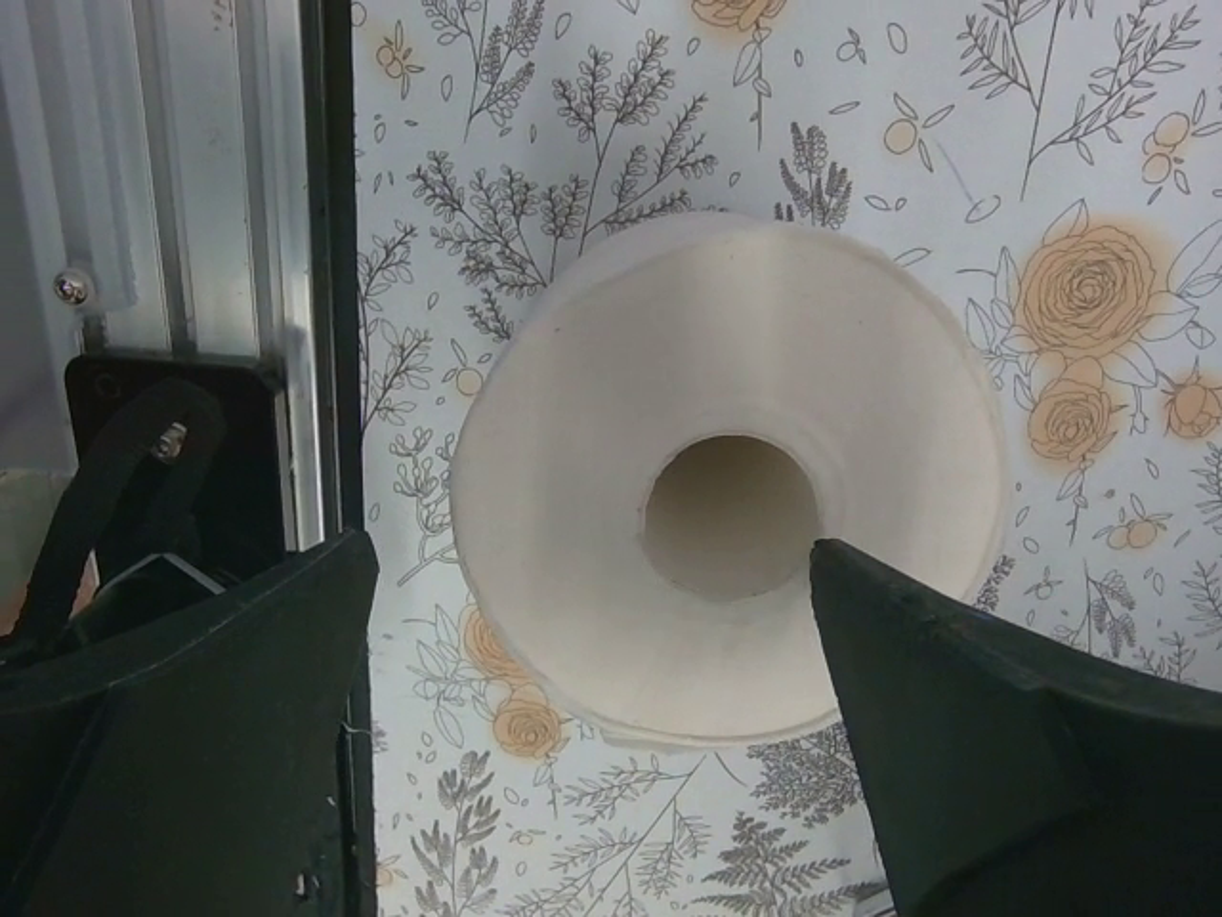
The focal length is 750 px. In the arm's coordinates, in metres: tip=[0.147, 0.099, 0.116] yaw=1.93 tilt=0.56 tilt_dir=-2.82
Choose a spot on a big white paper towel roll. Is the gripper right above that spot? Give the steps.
Big white paper towel roll: at (732, 390)
Spot straight below the gripper: (589, 554)
Offset right in the image ≈ 0.026 m
Offset up in the image ≈ 0.033 m
Image right, in the arm's axes = (cos(yaw), sin(yaw)) = (cos(1.93), sin(1.93)) = (-0.352, 0.936)
Image up, in the arm's axes = (-sin(yaw), cos(yaw)) = (-0.936, -0.352)
Move = offset right · image right + offset up · image up = 0.026 · (-0.352, 0.936) + 0.033 · (-0.936, -0.352) = (-0.040, 0.013) m
Target = tip + move = (0.147, 0.099) + (-0.040, 0.013) = (0.107, 0.112) m
Distance to move = √((-0.040)² + 0.013²) = 0.042 m
Lined up (within 0.02 m)? 0.042 ≥ 0.02, so no
